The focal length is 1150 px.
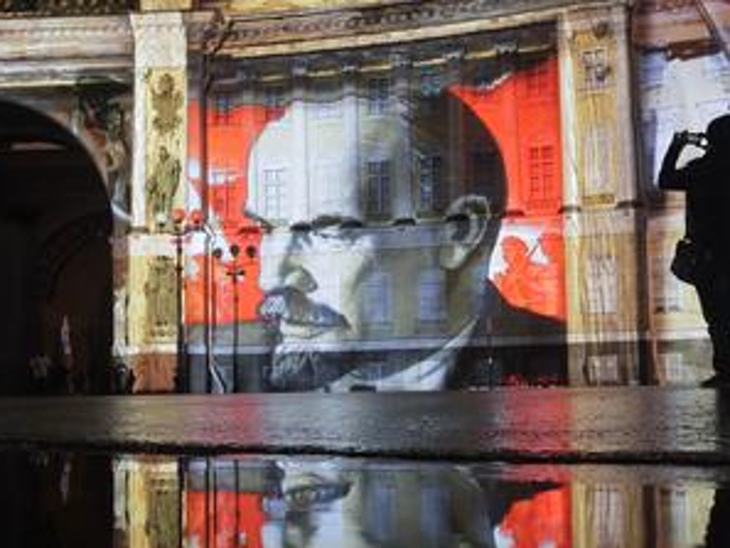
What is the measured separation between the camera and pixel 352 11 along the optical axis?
77.1 ft

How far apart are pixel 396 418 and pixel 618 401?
3.55 metres

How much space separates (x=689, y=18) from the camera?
22.4 metres

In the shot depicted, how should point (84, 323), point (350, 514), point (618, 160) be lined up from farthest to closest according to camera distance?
point (84, 323), point (618, 160), point (350, 514)

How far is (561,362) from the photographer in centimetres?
2213

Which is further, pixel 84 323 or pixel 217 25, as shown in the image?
pixel 84 323

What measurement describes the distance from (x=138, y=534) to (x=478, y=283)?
70.3 ft

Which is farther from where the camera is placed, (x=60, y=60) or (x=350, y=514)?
(x=60, y=60)

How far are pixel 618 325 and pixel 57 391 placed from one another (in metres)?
13.0

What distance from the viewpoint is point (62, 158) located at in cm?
3142

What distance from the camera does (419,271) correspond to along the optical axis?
2299cm

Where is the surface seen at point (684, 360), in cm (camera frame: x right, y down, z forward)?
(571, 158, 2181)

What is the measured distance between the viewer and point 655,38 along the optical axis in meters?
22.6

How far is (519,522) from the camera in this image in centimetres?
160

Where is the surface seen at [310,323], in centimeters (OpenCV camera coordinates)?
(-109, 99, 2305)

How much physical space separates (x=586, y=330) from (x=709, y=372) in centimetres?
225

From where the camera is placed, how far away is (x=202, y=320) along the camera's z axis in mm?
23232

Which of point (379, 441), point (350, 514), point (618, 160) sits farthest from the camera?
point (618, 160)

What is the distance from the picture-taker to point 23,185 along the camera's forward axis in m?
31.9

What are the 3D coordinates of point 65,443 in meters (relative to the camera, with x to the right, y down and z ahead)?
(-1.04, 0.59, 3.89)

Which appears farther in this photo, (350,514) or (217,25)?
(217,25)

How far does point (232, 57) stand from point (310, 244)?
433 centimetres

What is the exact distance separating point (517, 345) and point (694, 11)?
22.7ft
